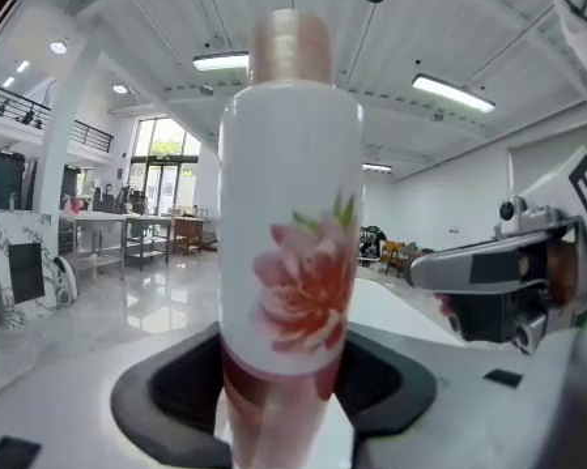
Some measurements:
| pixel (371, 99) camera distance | 2.51 metres |
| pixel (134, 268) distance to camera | 2.40 metres |
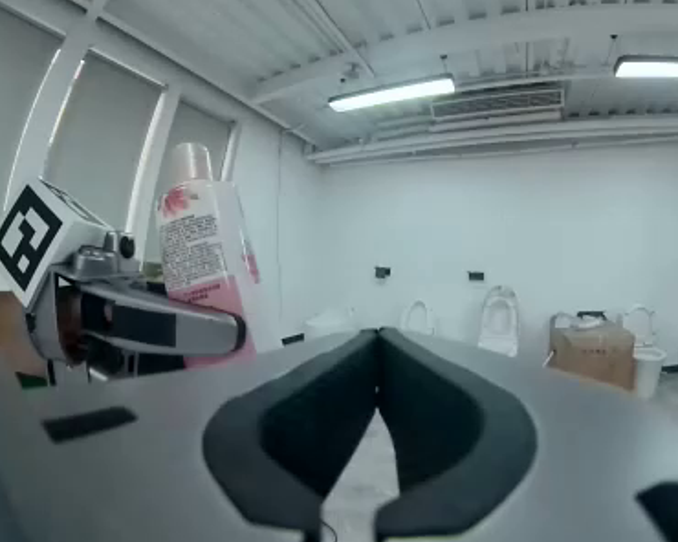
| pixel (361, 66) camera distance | 1.79 metres |
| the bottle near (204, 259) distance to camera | 0.18 metres |
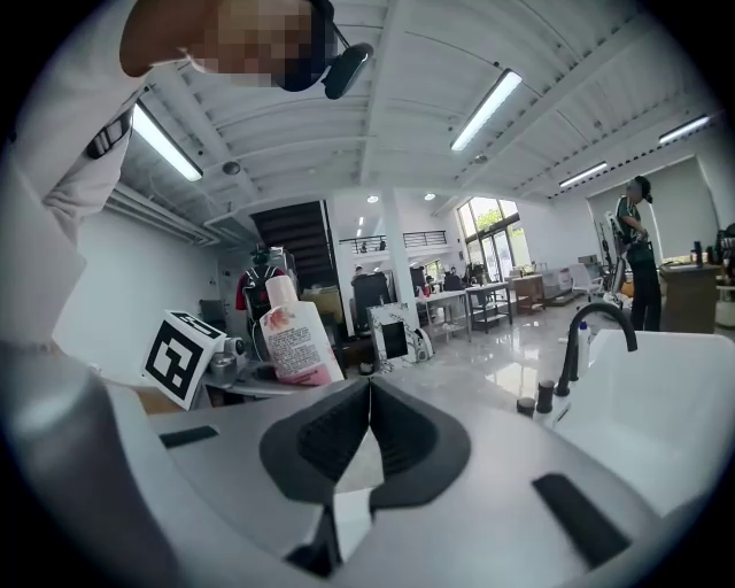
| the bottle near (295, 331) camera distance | 0.16 metres |
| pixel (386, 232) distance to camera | 2.65 metres |
